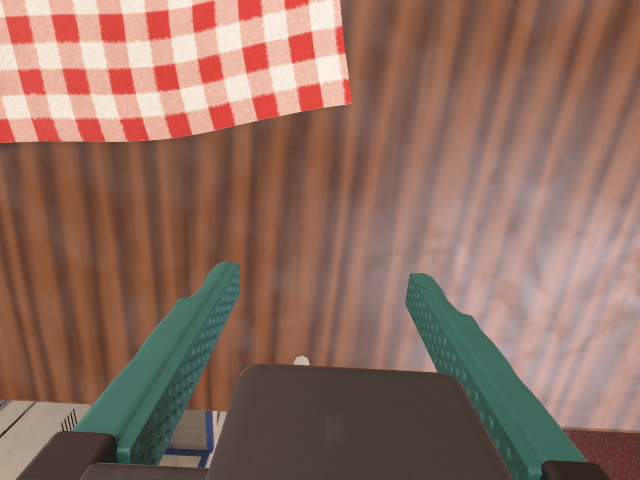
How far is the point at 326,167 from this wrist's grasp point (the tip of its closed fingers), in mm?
92

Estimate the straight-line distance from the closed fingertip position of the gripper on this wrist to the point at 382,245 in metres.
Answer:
0.090

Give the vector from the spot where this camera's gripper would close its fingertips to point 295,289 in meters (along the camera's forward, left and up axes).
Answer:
(0.089, 0.020, -0.016)

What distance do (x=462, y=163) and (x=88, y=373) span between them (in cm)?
33.0

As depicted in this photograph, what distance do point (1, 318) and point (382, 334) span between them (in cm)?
29.5

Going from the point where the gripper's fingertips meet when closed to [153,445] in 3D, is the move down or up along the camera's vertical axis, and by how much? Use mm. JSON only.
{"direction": "down", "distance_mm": 26}

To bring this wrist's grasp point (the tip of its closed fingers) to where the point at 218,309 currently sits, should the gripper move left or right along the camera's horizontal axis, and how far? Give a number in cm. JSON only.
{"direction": "left", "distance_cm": 4.0}

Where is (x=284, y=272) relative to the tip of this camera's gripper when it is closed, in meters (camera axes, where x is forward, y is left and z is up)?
(0.085, 0.028, -0.003)

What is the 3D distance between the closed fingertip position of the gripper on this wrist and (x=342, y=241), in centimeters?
8.1

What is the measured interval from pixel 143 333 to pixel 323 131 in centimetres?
20.6

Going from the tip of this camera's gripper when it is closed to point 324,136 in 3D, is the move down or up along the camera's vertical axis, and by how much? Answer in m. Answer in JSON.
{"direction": "up", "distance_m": 0.088}

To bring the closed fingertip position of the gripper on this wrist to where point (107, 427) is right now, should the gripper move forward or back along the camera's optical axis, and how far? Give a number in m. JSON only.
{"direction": "back", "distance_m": 0.095}

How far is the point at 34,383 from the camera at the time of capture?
0.286m

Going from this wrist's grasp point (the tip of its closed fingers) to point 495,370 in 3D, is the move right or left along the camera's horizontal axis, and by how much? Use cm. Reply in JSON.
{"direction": "right", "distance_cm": 4.9}

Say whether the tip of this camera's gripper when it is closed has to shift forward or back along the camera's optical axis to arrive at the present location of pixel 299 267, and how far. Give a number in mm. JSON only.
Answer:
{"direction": "forward", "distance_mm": 84}

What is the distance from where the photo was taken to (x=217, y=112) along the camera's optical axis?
216mm

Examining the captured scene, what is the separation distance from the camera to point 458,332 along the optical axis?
4.60 inches

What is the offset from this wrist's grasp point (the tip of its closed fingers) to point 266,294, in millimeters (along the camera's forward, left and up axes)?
(91, 42, -20)

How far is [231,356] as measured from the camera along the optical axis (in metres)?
0.276

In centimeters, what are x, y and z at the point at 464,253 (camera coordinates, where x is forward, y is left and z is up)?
(24.7, -10.4, -1.0)
